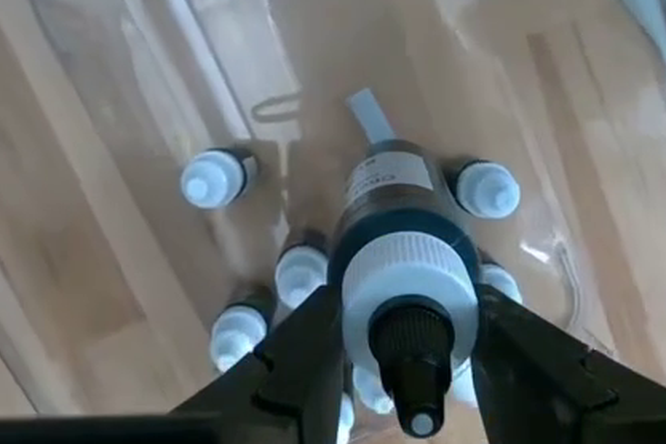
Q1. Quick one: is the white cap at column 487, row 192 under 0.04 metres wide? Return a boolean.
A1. true

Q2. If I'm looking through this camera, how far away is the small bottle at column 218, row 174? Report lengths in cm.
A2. about 15.3 centimetres

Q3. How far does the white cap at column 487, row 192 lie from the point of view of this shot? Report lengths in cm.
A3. about 17.5 centimetres

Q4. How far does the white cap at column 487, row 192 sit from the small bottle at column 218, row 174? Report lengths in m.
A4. about 0.088 metres

